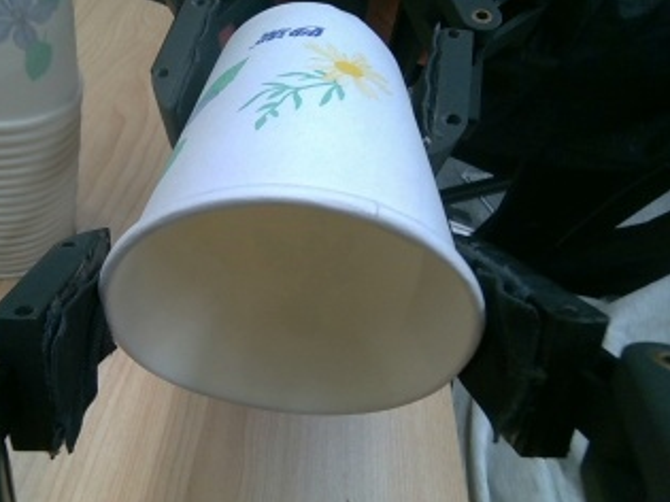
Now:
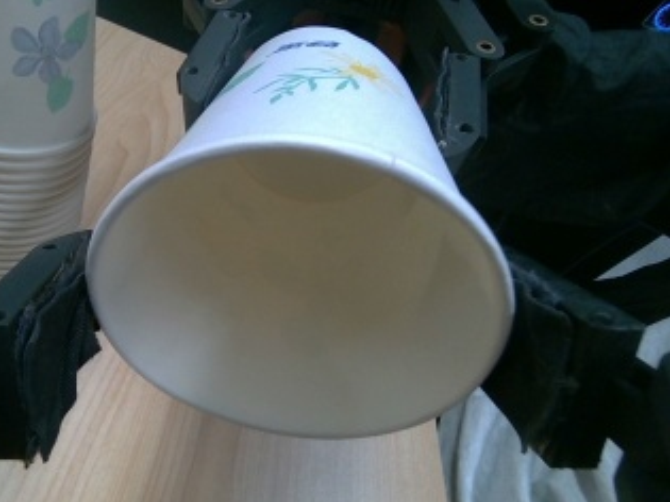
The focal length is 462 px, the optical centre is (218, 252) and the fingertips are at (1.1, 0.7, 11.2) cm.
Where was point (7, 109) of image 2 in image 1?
out of view
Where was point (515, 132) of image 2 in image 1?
[530, 69]
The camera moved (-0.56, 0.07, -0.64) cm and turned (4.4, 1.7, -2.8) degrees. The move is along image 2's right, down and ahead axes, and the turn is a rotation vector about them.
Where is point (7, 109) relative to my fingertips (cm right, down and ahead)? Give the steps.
Same point in image 1: out of view, so can't triangulate
Depth ≈ 16.2 cm
Right of the camera = (x - centre x) * depth / focal length = (7 - 218) * 16.2 / 462 = -7.4 cm
Down from the camera = (y - centre y) * depth / focal length = (109 - 252) * 16.2 / 462 = -5.0 cm
Offset = (right, down, depth) - fingertips = (-7.4, -5.0, 16.2) - (1.1, 0.7, 11.2) = (-8.5, -5.7, 5.0) cm
Between the fingers? no
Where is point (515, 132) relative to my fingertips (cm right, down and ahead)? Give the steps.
Same point in image 1: (530, 69)
Lens distortion: small
Corrected for the turn = (530, 69) rotated by (-4.4, -1.7, 2.8) degrees = (510, 126)
Disparity in y = 126 - 132 = -6 px, too small to triangulate
Depth ≈ 25.9 cm
Right of the camera ≈ 16.8 cm
Down from the camera ≈ -6.8 cm
Offset = (right, down, depth) - fingertips = (16.8, -6.8, 25.9) - (1.1, 0.7, 11.2) = (15.7, -7.5, 14.7) cm
Between the fingers? no
